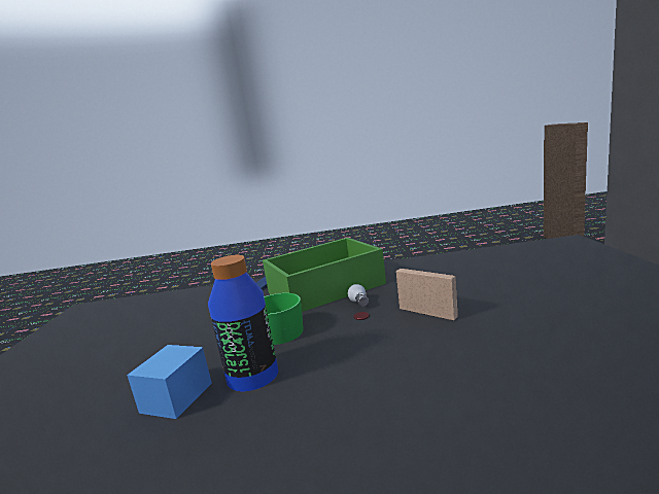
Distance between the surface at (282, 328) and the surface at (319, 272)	10.7 cm
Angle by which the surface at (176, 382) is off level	90 degrees
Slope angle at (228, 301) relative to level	62 degrees
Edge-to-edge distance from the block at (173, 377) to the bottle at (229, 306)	1.5 cm
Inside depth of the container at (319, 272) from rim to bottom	4.8 cm
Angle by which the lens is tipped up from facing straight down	74 degrees
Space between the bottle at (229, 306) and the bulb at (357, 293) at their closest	13.6 cm
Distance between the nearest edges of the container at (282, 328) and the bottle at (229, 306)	3.0 cm
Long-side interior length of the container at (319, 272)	13.6 cm
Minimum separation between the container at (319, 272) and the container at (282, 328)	1.8 cm
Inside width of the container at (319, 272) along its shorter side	9.1 cm
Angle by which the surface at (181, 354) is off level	0 degrees
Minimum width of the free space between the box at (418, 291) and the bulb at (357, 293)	3.8 cm
